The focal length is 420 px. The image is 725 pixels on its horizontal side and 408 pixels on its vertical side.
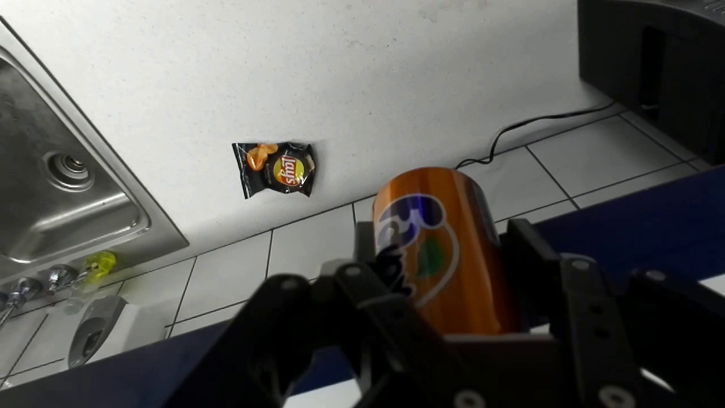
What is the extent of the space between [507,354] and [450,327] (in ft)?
0.118

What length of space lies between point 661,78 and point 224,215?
868 mm

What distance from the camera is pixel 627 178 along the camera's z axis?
752mm

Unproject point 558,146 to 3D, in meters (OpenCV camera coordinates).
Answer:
(0.406, -0.122, 0.872)

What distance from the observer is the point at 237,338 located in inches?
3.77

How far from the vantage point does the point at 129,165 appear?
2.816 ft

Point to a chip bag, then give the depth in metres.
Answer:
(274,166), 0.846 metres

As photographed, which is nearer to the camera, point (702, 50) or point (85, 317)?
point (702, 50)

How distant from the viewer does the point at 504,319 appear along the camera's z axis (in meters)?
0.133

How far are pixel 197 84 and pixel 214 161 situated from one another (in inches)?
6.45

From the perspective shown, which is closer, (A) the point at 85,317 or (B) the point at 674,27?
(B) the point at 674,27

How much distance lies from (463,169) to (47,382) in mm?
785

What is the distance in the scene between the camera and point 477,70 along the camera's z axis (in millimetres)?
795

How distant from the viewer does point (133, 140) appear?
0.825 meters

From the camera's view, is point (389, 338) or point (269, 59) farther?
point (269, 59)

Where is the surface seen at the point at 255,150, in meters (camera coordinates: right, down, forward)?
(-0.220, -0.109, 0.840)

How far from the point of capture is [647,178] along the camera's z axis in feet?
2.422

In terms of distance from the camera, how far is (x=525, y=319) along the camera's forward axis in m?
0.141
